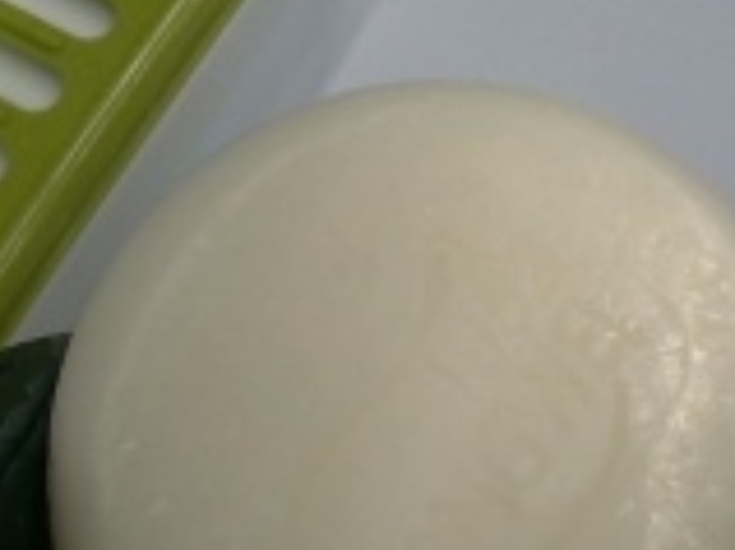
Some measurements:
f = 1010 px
Depth estimate for the spot at (325, 265), please.
(a) 7.8 cm
(b) 16.7 cm
=> a
What's the depth of the spot at (376, 510) in this frame?
(a) 4.2 cm
(b) 7.1 cm
=> b
Check if the spot at (298, 154) is closer to camera than the spot at (150, 122).
(a) Yes
(b) No
=> a
More than 4 cm between the camera and the spot at (681, 385)?
(a) Yes
(b) No
=> a
